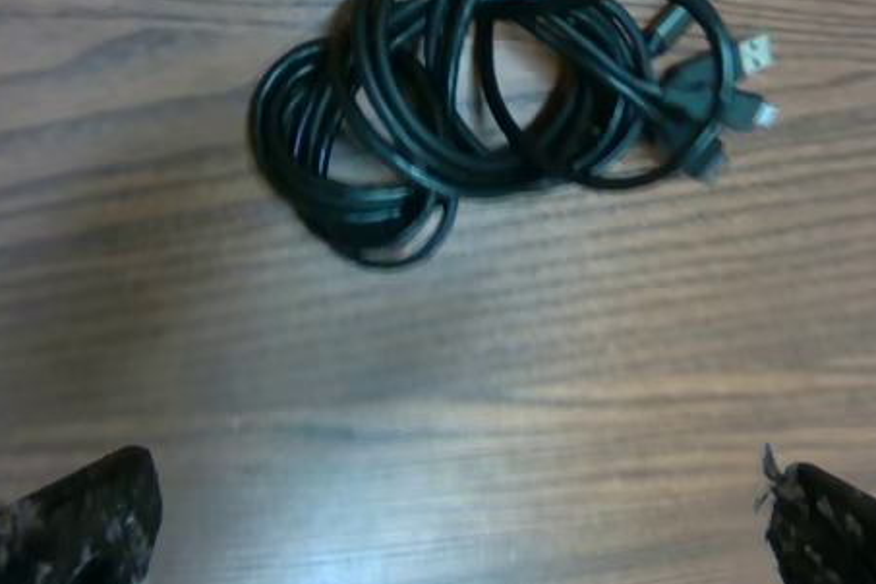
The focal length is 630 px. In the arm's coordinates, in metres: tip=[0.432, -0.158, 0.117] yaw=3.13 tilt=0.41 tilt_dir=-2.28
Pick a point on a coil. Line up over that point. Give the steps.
Coil: at (474, 91)
Spot straight below the gripper: (373, 315)
Gap right in the image ≈ 0.034 m
Gap up in the image ≈ 0.074 m
Image right, in the arm's axes = (cos(yaw), sin(yaw)) = (cos(3.13), sin(3.13)) = (-1.000, 0.012)
Image up, in the arm's axes = (-sin(yaw), cos(yaw)) = (-0.012, -1.000)
Move = gap right · image right + gap up · image up = 0.034 · (-1.000, 0.012) + 0.074 · (-0.012, -1.000) = (-0.035, -0.074) m
New position = tip + move = (0.432, -0.158) + (-0.035, -0.074) = (0.397, -0.232) m
Distance to move = √((-0.035)² + (-0.074)²) = 0.082 m
Already lined up (within 0.02 m)? 0.082 ≥ 0.02, so no
